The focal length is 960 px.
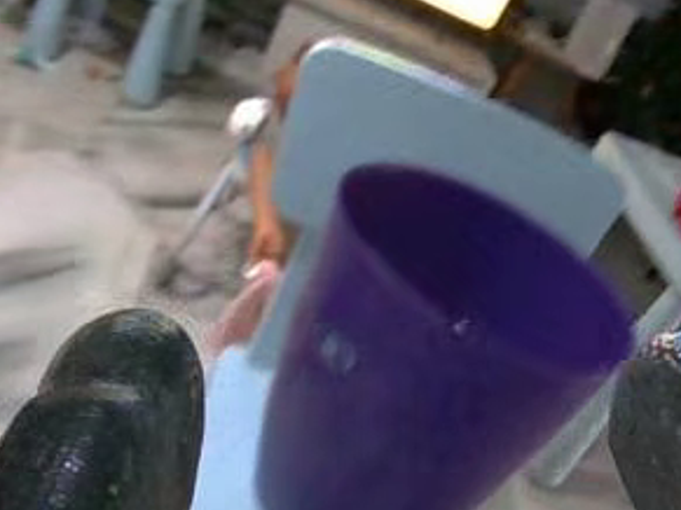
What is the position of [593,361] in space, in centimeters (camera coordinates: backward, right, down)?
(-80.9, 21.6, 9.1)

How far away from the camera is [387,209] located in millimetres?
850

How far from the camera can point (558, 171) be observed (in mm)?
963

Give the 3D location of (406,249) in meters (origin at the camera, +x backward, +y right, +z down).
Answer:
(-0.882, 0.061, -0.006)

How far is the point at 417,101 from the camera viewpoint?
0.93 m

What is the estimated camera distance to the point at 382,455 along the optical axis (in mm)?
766

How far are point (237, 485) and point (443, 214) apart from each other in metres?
0.31

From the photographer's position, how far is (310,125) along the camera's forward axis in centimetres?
93.3

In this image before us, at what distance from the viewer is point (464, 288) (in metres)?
0.90

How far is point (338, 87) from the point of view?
92.1cm

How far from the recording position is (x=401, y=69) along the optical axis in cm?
92.0

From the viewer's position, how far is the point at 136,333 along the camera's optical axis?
95 mm

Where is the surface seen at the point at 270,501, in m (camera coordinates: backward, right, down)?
(-0.841, -0.062, 0.220)
